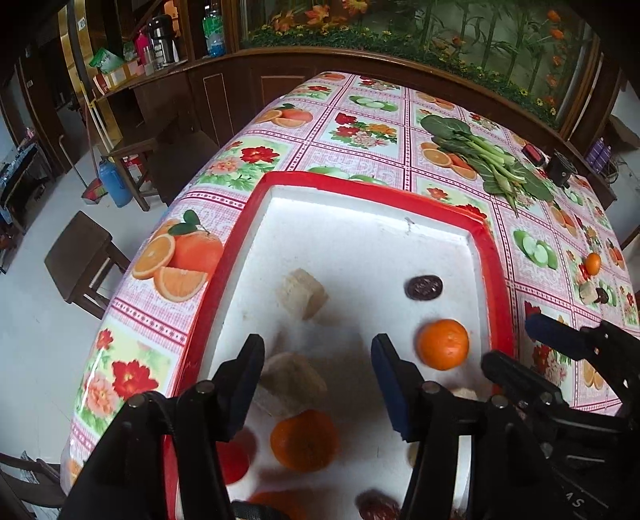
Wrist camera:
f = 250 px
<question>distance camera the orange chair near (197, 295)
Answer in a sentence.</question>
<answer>I can't spot any orange chair.</answer>
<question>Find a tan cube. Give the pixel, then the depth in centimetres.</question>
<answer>(301, 293), 14.3 centimetres</answer>
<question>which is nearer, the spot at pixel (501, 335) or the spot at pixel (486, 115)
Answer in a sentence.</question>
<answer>Looking at the spot at pixel (501, 335) and the spot at pixel (486, 115), what sits nearer the lens is the spot at pixel (501, 335).</answer>
